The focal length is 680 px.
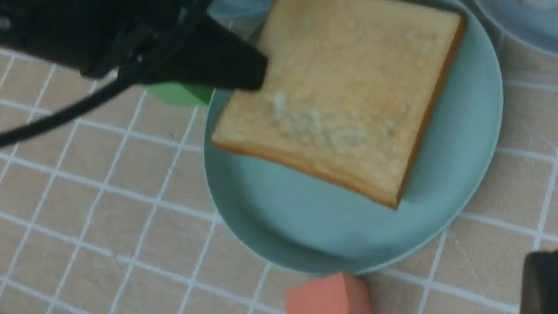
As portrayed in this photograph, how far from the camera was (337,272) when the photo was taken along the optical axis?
1.221 feet

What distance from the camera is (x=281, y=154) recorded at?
0.374 m

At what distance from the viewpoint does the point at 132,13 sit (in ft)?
1.082

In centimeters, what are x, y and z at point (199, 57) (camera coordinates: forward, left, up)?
(36.5, 4.2, 5.3)

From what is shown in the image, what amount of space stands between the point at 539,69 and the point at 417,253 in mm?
124

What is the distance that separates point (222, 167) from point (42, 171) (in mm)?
168

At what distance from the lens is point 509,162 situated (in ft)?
1.178

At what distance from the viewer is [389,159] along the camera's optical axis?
0.344 meters

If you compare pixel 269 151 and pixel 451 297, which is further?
pixel 269 151

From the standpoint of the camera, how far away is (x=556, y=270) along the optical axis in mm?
98

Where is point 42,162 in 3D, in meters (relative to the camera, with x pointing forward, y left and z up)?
(0.535, 0.176, -0.004)

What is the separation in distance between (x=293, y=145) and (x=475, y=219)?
106 millimetres

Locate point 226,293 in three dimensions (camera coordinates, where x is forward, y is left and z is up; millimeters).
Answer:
(418, 31, -82)

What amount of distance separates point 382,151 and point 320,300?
83 mm

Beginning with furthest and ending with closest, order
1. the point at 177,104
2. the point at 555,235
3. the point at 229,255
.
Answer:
the point at 177,104 → the point at 229,255 → the point at 555,235

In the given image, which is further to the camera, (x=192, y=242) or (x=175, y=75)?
(x=192, y=242)

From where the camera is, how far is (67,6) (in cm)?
32.5

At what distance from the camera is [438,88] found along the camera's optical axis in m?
0.352

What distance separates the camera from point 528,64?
0.373m

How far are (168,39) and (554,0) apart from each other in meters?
0.217

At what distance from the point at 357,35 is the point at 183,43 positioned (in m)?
0.103

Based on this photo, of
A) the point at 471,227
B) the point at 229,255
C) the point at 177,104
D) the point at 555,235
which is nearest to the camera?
the point at 555,235
